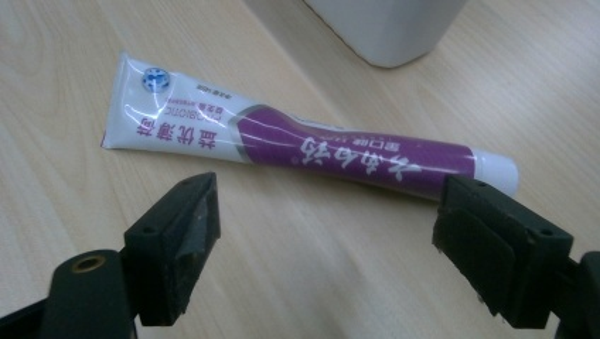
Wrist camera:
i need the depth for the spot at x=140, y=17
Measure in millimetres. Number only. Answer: 190
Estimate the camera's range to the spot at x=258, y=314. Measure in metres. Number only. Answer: 0.129
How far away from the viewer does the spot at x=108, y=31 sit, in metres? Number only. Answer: 0.182
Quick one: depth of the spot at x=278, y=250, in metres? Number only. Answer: 0.142
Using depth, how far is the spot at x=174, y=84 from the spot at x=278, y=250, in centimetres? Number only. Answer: 9.1
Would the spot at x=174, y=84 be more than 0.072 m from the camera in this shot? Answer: yes
